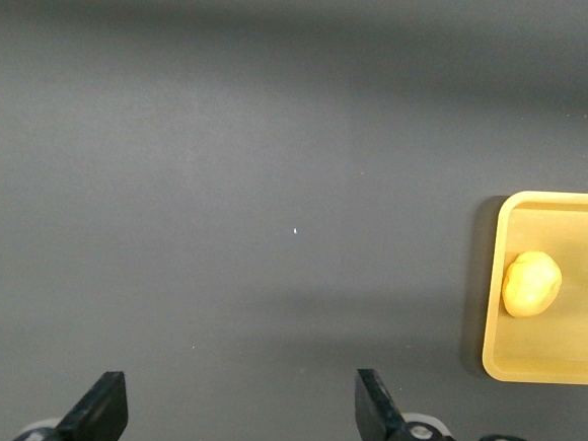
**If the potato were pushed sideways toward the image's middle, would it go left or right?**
left

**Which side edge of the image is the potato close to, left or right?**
right

